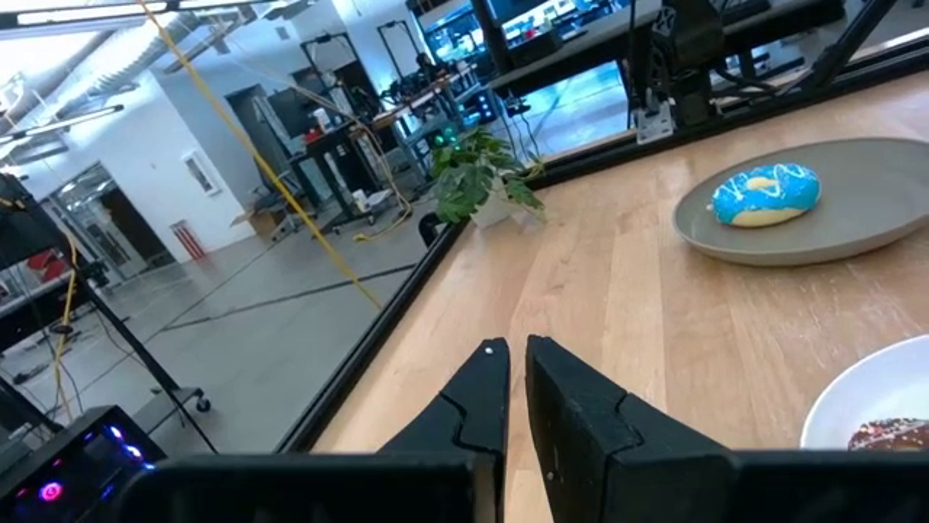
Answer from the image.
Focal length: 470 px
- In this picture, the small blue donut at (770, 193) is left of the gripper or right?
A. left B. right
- B.
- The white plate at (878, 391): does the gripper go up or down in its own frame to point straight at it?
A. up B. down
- B.
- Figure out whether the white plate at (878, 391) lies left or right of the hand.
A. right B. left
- A.
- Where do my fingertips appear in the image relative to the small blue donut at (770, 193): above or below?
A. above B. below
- B.
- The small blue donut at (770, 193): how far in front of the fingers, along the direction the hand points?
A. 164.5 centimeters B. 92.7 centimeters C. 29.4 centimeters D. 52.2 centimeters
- C.
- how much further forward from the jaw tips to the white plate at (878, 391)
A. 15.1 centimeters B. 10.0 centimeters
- B.
